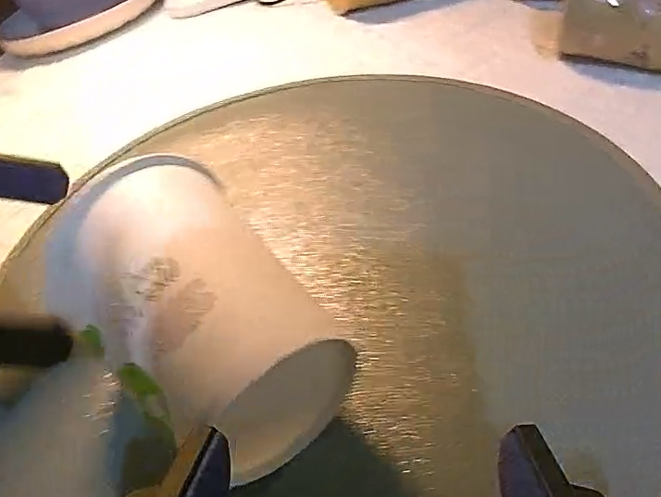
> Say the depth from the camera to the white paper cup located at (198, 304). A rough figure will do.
Maybe 5 in.
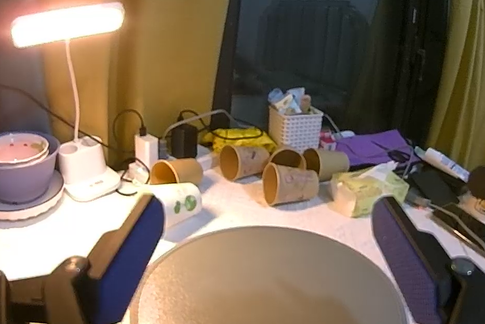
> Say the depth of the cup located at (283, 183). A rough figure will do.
Maybe 20 in.
